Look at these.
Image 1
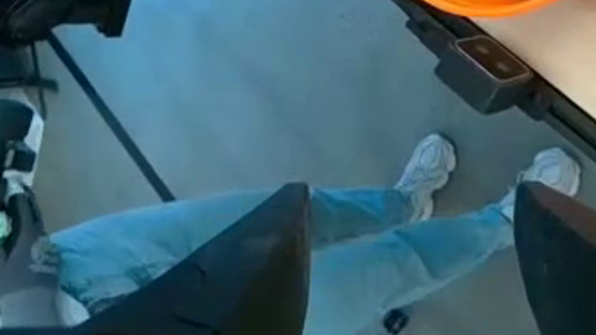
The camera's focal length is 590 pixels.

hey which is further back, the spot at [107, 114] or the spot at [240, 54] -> The spot at [107, 114]
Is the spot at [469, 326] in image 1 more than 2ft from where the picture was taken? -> Yes
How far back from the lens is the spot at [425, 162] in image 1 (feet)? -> 4.6ft
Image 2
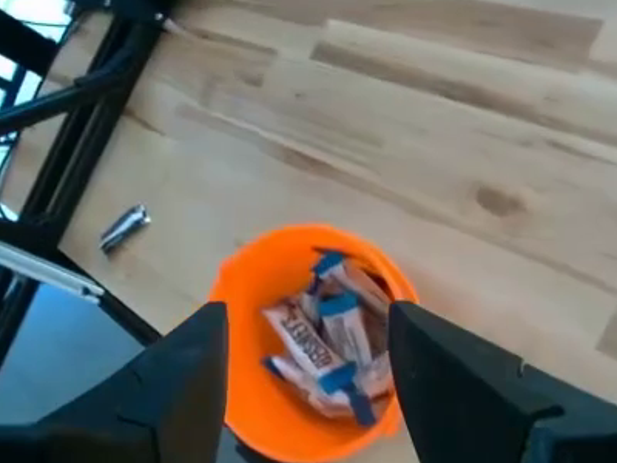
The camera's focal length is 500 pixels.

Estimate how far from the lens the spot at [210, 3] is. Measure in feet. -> 1.9ft
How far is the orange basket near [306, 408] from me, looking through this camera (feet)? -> 1.2ft
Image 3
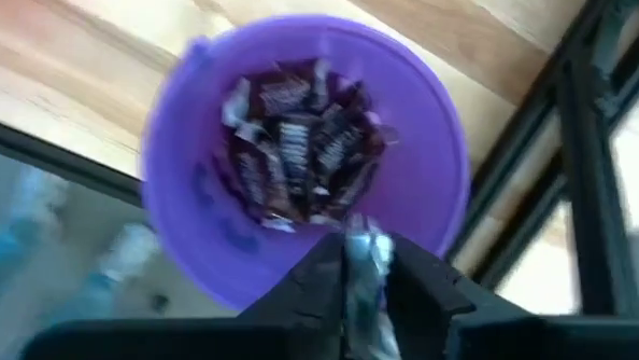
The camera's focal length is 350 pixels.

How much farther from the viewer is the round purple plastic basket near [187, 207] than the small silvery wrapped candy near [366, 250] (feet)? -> 0.3ft
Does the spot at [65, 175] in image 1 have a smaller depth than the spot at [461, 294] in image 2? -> No
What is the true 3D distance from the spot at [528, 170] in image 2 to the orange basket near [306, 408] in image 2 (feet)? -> 0.8ft
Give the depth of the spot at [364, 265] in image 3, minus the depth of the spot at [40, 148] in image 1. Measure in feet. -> -10.3ft
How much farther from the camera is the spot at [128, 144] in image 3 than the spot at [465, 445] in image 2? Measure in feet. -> 0.6ft
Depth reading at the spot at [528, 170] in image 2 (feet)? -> 1.3ft
